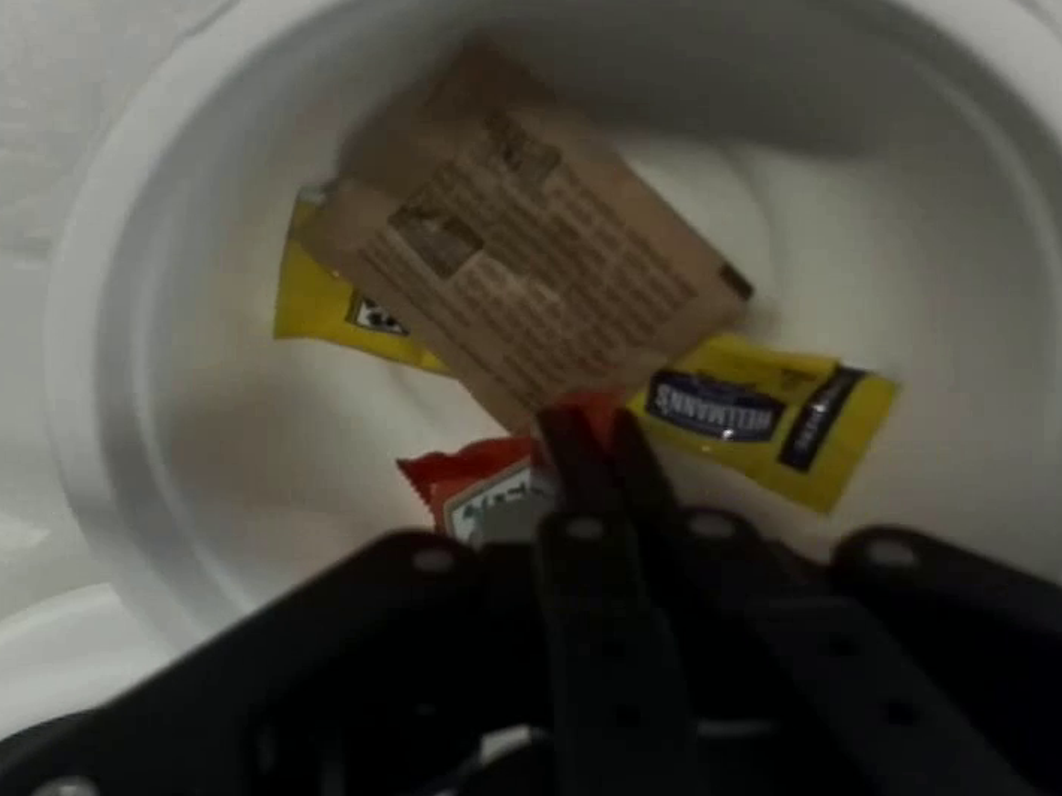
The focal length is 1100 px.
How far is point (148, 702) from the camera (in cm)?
9.7
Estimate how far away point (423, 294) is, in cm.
19.1
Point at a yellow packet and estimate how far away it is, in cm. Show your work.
Location: (775, 412)
Endpoints: (675, 363), (866, 452)
Size in the image = √((866 - 675)² + (452 - 363)²) = 211 px
Real size ≈ 3.7 cm
Distance from the camera = focal length · real size / size in the image = 1100 · 3.7 / 211 = 19.3 cm
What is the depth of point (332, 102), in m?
0.176
